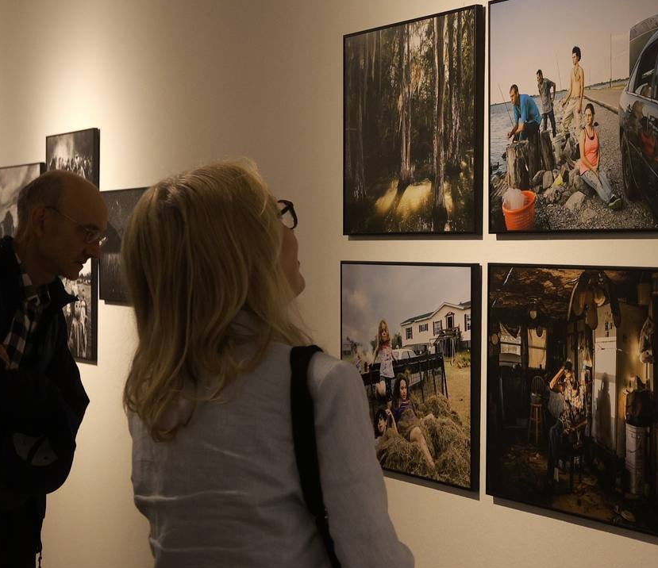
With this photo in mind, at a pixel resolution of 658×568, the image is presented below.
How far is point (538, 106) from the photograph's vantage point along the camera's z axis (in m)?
2.24

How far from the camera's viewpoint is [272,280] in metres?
1.40

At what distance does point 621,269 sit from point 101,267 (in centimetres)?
260

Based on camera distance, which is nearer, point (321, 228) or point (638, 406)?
point (638, 406)

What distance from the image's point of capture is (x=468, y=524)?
2.51m

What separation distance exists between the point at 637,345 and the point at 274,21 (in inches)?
69.4

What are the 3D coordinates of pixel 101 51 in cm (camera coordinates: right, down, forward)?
(-104, -106, 406)

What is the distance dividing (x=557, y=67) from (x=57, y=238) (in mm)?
1601

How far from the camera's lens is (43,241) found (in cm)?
280

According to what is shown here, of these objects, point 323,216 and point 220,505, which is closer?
point 220,505

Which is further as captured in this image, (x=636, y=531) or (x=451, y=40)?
(x=451, y=40)

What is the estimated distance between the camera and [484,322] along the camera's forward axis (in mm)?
2418

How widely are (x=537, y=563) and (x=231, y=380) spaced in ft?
4.44

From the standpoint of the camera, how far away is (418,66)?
257 centimetres

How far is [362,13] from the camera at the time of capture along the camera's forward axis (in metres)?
2.78

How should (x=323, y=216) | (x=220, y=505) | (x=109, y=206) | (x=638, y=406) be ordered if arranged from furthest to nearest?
(x=109, y=206) > (x=323, y=216) > (x=638, y=406) > (x=220, y=505)

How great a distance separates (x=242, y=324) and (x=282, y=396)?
0.13m

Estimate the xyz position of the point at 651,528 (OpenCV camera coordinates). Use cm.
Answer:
(74, 57, 205)

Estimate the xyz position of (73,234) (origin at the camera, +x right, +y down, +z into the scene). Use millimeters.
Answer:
(-819, -159, 2842)

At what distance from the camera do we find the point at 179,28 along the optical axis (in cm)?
359

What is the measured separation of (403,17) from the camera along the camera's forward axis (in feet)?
8.69

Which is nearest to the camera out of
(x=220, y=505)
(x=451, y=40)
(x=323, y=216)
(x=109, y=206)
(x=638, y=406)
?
(x=220, y=505)

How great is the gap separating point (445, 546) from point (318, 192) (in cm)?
119
